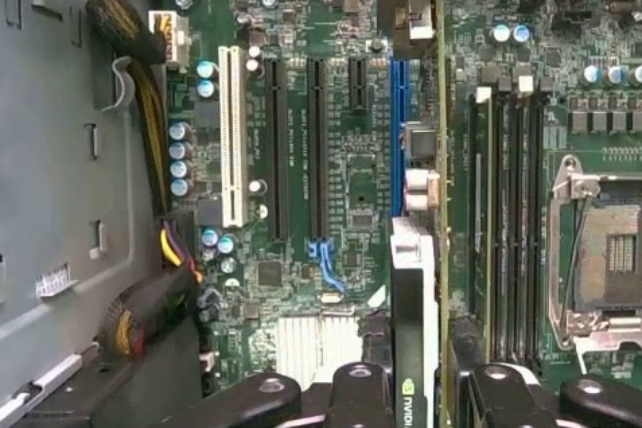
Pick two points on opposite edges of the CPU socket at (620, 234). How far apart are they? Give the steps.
Physical size: about 8.2 cm
Opposite edges: (620, 174), (620, 333)
Apparent size = 333 - 174 = 159 px
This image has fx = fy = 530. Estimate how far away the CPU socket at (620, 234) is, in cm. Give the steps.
Distance from the camera = focal length * physical size / apparent size = 530 * 8.2 / 159 = 27.3 cm
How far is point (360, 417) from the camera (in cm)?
8.9
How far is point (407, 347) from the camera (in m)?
0.133
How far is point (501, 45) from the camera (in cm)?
26.5
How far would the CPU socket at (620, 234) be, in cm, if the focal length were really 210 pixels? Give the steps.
Distance from the camera = focal length * physical size / apparent size = 210 * 8.2 / 159 = 10.8 cm
